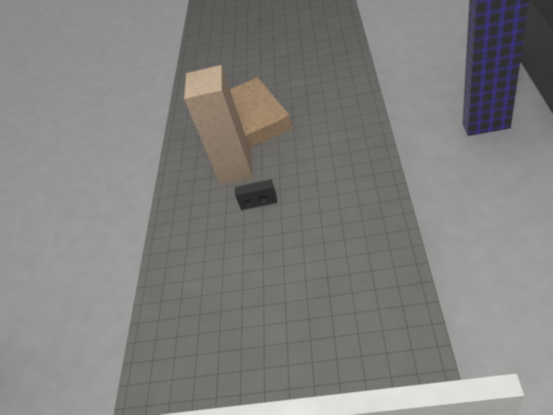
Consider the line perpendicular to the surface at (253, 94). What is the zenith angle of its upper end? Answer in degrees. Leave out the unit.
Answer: 0
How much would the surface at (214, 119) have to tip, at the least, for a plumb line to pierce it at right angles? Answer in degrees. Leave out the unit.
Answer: 90
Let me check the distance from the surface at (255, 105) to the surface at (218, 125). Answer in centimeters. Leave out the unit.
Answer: 23.1
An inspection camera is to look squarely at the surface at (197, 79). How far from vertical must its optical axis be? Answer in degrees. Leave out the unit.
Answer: 0
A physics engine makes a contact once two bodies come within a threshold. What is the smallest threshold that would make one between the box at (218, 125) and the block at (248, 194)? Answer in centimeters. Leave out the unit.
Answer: 6.2
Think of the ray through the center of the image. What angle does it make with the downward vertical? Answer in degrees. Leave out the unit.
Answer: 44
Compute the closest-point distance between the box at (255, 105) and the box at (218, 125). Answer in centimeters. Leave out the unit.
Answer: 0.8
